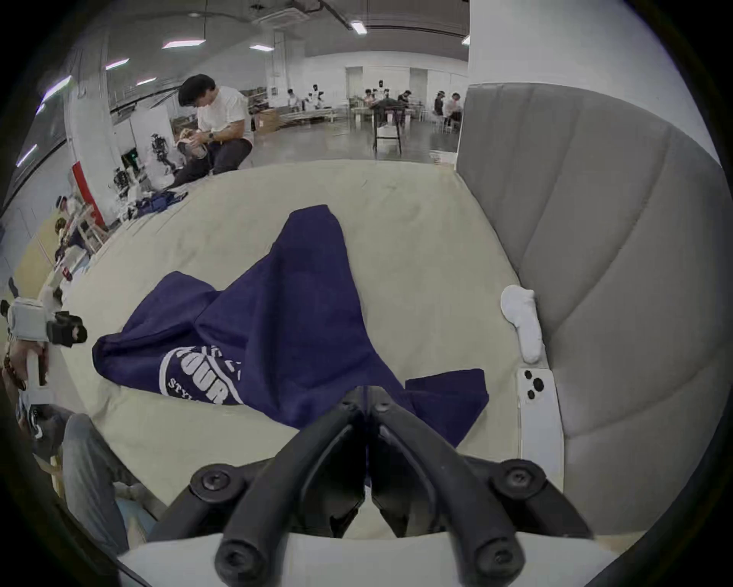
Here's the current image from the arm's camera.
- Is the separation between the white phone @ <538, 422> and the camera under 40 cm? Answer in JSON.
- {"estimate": true}
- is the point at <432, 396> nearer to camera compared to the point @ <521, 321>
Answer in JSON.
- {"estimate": true}
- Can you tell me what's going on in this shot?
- A black gripper is poised over a crumpled navy fabric item with white printing on a cream-covered surface, with people in a large room behind.
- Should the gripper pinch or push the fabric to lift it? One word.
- Pinch
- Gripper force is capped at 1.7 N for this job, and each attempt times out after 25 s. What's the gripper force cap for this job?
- The gripper force is capped at 1.7 N.
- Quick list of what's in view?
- Navy fabric, white phone, white handheld object, grey padded panel, gripper, people
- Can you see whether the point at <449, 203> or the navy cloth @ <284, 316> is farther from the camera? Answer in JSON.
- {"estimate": "point at <449, 203>"}
